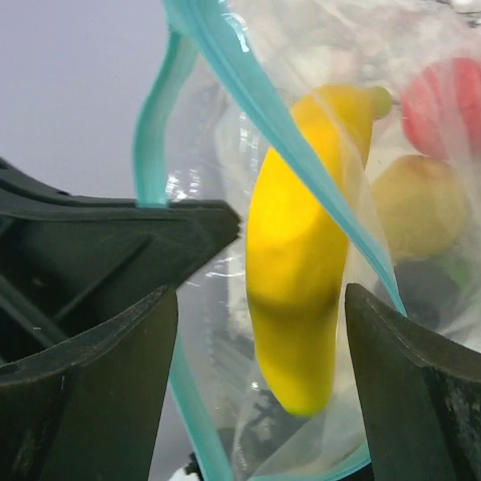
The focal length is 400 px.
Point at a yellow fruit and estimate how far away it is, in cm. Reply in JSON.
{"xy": [419, 195], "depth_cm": 28.5}
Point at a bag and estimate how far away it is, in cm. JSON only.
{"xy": [424, 127], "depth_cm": 27.3}
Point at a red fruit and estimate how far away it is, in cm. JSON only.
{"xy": [470, 94], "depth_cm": 26.0}
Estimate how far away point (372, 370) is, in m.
0.107
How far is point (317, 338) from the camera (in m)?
0.158
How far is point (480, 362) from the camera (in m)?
0.075
